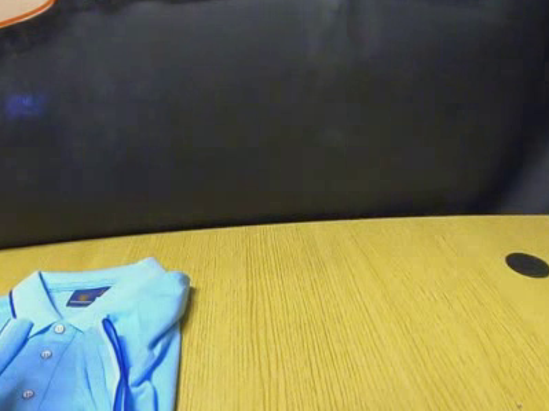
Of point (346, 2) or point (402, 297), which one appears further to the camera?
point (346, 2)

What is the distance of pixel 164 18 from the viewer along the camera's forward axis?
0.433 metres

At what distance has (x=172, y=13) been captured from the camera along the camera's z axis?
17.00 inches

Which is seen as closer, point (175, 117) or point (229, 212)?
point (175, 117)

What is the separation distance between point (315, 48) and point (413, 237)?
269 mm

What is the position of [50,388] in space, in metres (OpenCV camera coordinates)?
(-0.165, 0.147, 0.265)

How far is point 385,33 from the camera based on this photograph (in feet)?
1.555

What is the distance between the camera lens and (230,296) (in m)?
0.395

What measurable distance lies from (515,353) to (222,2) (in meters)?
0.474

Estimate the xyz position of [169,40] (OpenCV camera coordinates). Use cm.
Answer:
(-10.5, -21.1, 44.4)

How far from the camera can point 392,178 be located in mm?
555

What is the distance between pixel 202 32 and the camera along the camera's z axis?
0.446 m

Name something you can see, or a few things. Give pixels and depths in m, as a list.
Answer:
- table [435,373]: 0.287 m

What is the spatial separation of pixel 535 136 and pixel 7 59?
695mm

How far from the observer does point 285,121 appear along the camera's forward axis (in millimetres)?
502

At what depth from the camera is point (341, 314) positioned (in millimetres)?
363

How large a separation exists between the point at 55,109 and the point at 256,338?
362 mm

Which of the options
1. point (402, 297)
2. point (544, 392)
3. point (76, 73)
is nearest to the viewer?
point (544, 392)
